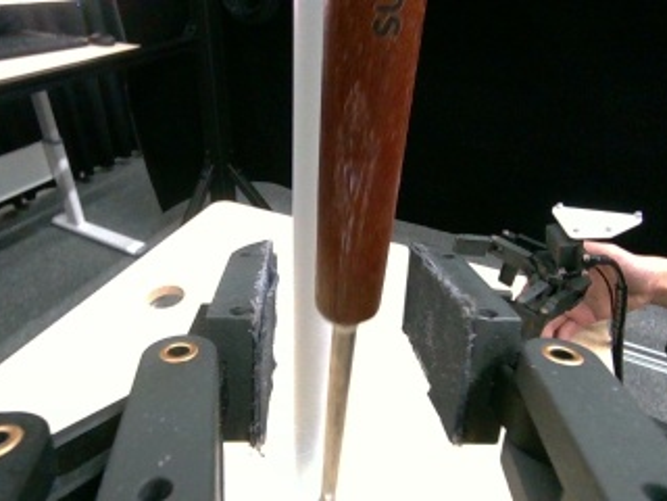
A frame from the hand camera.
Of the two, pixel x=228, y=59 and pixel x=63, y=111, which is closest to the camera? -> Pixel x=228, y=59.
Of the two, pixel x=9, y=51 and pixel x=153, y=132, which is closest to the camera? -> Pixel x=9, y=51.
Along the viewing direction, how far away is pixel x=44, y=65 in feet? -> About 3.7 ft.
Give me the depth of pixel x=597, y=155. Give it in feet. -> About 4.0 ft.
